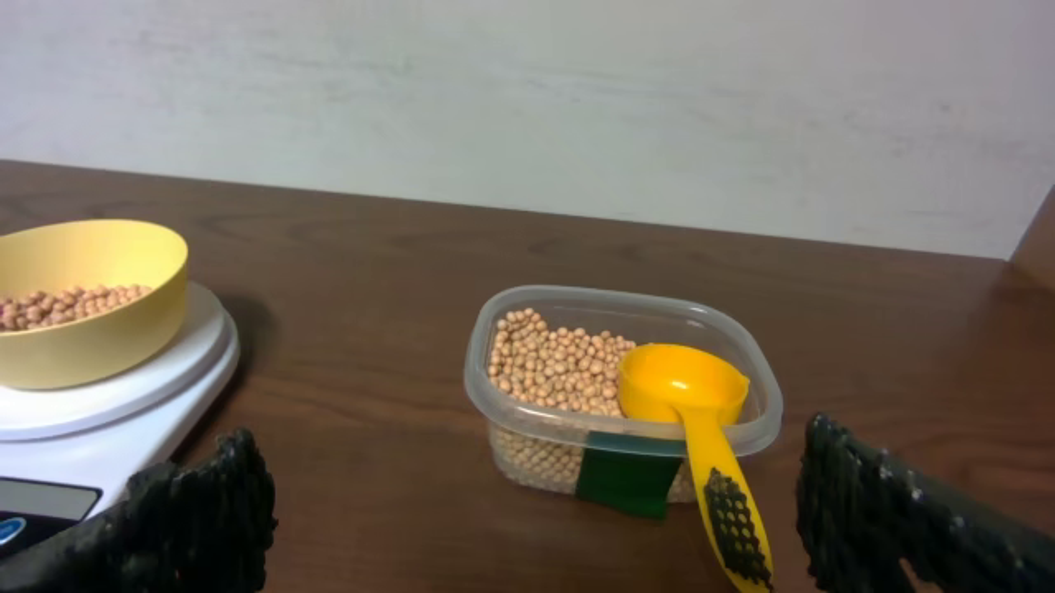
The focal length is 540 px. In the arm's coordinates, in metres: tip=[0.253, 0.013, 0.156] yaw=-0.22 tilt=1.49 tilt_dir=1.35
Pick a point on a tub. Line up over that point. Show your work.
Tub: pixel (620, 396)
Going straight down, the gripper lands: below the picture
Offset right in the picture: about 0.058 m
Offset up in the picture: about 0.156 m
Picture right, in the arm's axes = (cos(yaw), sin(yaw)) = (cos(-0.22), sin(-0.22)) = (0.976, -0.218)
Picture up, in the arm's axes = (-sin(yaw), cos(yaw)) = (0.218, 0.976)
Move = offset right * picture right + offset up * picture up = 0.058 * (0.976, -0.218) + 0.156 * (0.218, 0.976) = (0.091, 0.140) m
Goal = tip + move = (0.253, 0.013) + (0.091, 0.140) = (0.344, 0.153) m
Distance to move = sqrt(0.091^2 + 0.140^2) = 0.167 m
Lined up before moving (within 0.02 m)? 0.167 >= 0.02, so no
